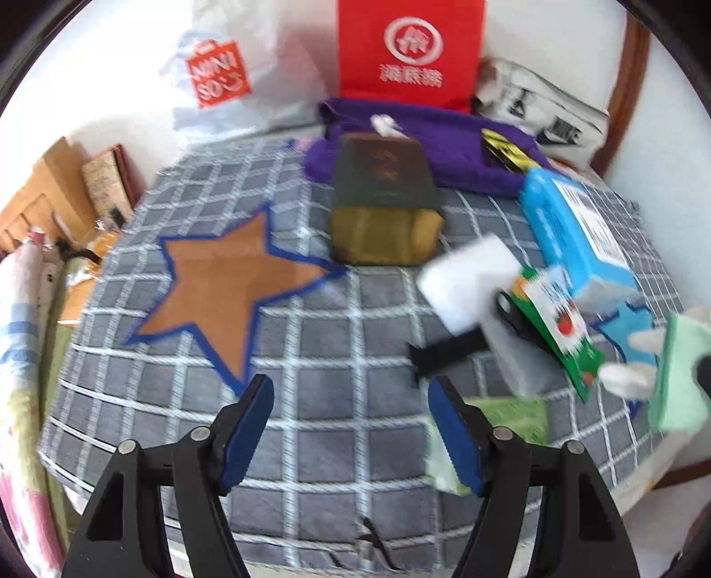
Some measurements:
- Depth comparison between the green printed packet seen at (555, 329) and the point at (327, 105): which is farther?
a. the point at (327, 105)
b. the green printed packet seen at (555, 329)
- a
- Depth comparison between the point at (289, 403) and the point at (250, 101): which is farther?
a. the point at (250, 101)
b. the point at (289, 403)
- a
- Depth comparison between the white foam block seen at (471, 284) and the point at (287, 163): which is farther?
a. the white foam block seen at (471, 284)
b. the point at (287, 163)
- b
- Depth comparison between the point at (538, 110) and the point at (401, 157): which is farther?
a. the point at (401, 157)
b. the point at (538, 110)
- b
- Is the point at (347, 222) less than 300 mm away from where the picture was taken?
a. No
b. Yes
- b
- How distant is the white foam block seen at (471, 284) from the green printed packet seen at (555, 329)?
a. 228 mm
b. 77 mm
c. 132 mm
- b
